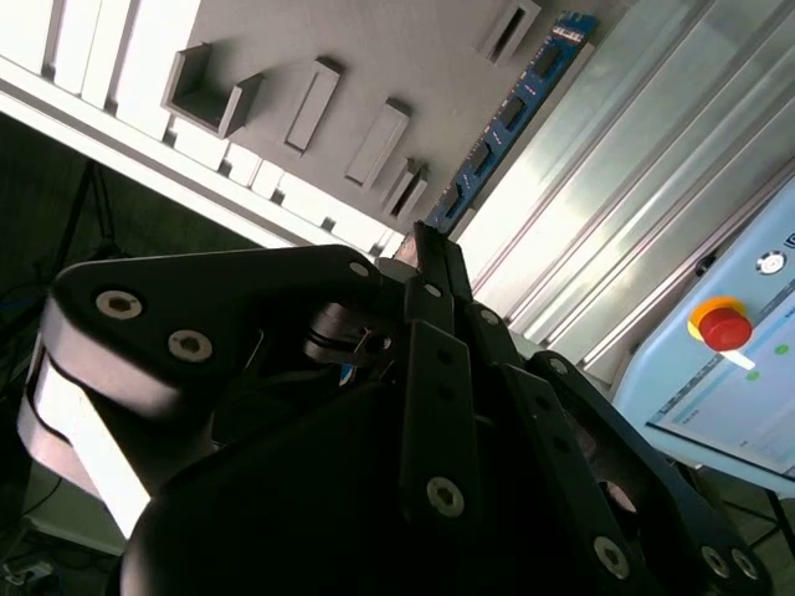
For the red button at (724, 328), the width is 2.9cm.
